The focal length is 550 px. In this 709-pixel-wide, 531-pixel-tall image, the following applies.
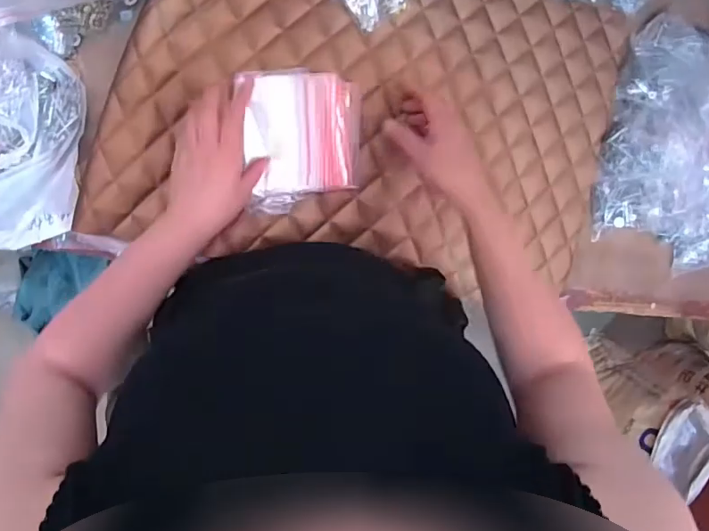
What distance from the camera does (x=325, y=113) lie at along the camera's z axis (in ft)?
1.897

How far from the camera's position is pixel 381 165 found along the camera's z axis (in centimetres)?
63.7

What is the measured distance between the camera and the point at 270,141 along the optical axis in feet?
1.934

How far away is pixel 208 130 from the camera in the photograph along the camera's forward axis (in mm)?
508

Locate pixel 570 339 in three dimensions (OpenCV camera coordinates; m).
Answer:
(0.186, 0.066, 0.446)

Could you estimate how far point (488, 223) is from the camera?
0.501 metres

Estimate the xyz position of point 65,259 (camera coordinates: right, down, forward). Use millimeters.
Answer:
(-521, -2, 895)

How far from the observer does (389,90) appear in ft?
2.024

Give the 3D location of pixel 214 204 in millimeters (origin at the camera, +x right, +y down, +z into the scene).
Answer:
(-134, -58, 512)

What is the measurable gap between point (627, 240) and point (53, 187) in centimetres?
74.9

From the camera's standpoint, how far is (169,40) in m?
0.537

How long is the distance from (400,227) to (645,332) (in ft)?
4.677

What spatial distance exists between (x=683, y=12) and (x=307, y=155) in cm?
57.9

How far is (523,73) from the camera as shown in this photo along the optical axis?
646 mm

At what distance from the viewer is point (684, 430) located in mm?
1367
